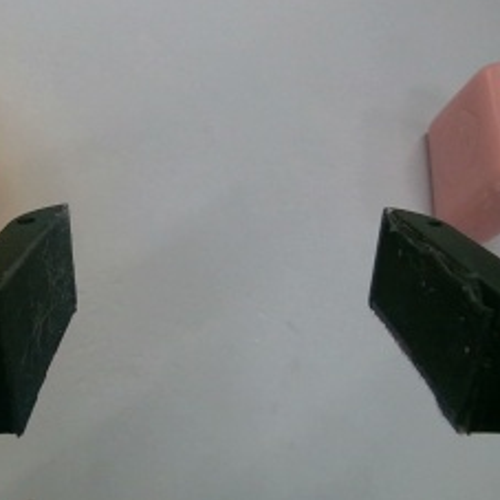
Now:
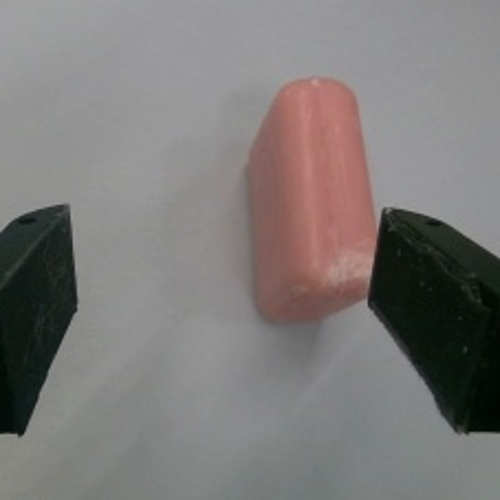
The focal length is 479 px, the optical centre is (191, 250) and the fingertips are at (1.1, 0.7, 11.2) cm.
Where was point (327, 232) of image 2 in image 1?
out of view
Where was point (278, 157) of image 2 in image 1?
[480, 109]
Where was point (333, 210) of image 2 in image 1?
out of view
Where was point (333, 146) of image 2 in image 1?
out of view
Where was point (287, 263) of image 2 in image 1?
[490, 169]
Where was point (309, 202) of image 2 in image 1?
out of view
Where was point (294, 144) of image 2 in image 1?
[495, 99]
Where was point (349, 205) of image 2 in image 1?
out of view
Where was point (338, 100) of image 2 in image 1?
out of view
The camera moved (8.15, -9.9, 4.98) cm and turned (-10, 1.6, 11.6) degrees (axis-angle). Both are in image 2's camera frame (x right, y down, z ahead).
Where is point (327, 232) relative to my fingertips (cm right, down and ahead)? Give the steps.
In image 1: out of view, so can't triangulate
Depth by eye ≈ 14.2 cm
Right of the camera = (x - centre x) · depth / focal length = (327 - 191) · 14.2 / 479 = 4.0 cm
Down from the camera = (y - centre y) · depth / focal length = (232 - 250) · 14.2 / 479 = -0.5 cm
Offset = (right, down, depth) - fingertips = (4.0, -0.5, 14.2) - (1.1, 0.7, 11.2) = (2.9, -1.2, 3.0) cm
Would the fingertips close on that exact spot? no
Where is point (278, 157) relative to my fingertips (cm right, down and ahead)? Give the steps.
In image 1: (480, 109)
Lens distortion: small
With the camera's turn undone = (480, 109) rotated by (10, -1.6, -11.6) degrees = (440, -44)
Parallax in y = -44 - 157 = -201 px
Pixels from centre = -44 - 250 = -294 px
Depth = (focal length · move down - pixels from centre · move ahead) / parallax = (479 · (-9.9) - (-294) · 4.98) / (-201) = (-4742.1 - (-1464.12)) / (-201) = -3277.98 / (-201) = 16.3 cm
Right of the camera = (x - centre x) · depth / focal length = (278 - 191) · 16.3 / 479 = 3.0 cm
Down from the camera = (y - centre y) · depth / focal length = (157 - 250) · 16.3 / 479 = -3.2 cm
Offset = (right, down, depth) - fingertips = (3.0, -3.2, 16.3) - (1.1, 0.7, 11.2) = (1.9, -3.9, 5.1) cm
Would the fingertips close on that exact spot? no
